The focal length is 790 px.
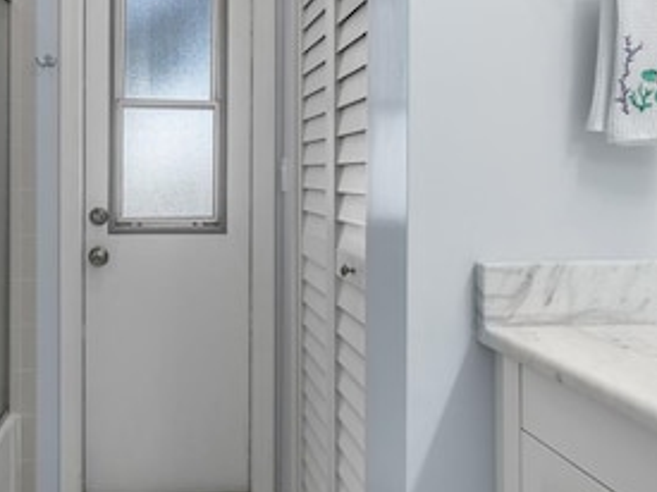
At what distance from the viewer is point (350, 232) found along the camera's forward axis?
177 centimetres

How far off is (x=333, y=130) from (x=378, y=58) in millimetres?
553

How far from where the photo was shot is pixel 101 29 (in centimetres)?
251

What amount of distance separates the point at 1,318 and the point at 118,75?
89 centimetres

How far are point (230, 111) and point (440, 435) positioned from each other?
63.6 inches

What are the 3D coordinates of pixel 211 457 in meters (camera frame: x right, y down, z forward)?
(-0.40, 0.71, 2.65)

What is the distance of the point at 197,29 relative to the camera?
2.62 metres

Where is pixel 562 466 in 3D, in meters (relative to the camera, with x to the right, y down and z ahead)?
(0.28, 0.28, 1.05)

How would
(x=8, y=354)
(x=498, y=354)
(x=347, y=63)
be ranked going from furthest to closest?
(x=8, y=354)
(x=347, y=63)
(x=498, y=354)

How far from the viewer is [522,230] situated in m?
1.26

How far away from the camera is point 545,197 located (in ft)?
4.17

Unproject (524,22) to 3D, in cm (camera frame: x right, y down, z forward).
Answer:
(28, -33, 125)

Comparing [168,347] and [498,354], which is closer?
[498,354]

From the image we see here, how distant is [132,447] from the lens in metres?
2.60

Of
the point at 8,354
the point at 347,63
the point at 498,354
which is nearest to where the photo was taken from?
the point at 498,354

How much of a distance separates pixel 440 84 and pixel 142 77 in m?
1.60

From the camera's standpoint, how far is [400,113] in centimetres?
124

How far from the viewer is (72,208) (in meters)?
2.42

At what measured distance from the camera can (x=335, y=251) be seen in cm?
190

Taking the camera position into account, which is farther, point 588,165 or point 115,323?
point 115,323

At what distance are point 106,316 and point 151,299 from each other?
161 mm

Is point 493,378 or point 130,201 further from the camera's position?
point 130,201

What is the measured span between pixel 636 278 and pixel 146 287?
65.7 inches
